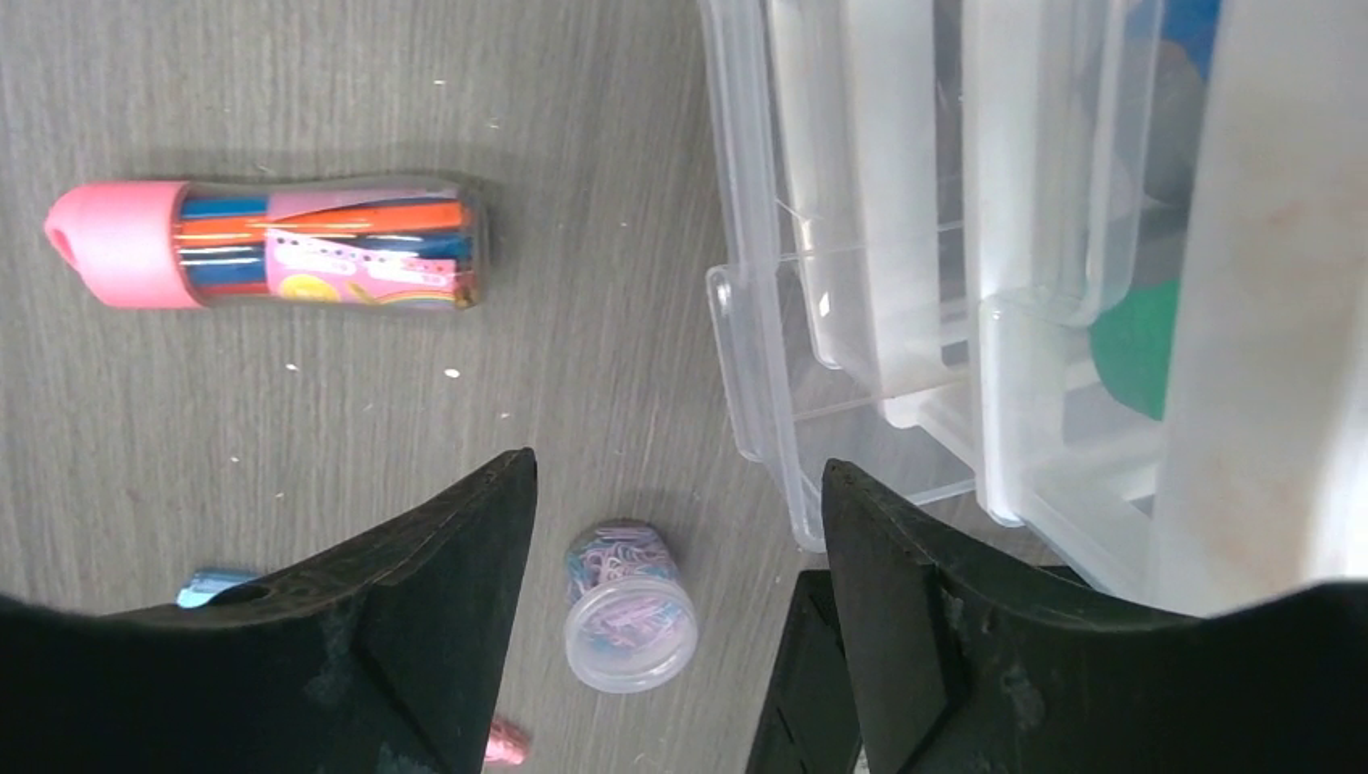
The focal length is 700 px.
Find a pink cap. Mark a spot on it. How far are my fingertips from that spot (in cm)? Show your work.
Where the fingertips would meet: at (673, 468), depth ~ 14.9 cm
Pink cap: at (112, 218), depth ~ 21.4 cm
Forward = object depth - fingertip depth = 21.4 - 14.9 = 6.5 cm
Right of the fingertips ~ -17.6 cm
Down from the fingertips ~ -7.0 cm
Total distance = sqrt(forward**2 + right**2 + down**2) = sqrt(6.5**2 + (-17.6)**2 + (-7.0)**2) = 20.0 cm
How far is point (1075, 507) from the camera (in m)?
0.190
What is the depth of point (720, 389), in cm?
33.0
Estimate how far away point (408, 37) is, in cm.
24.6
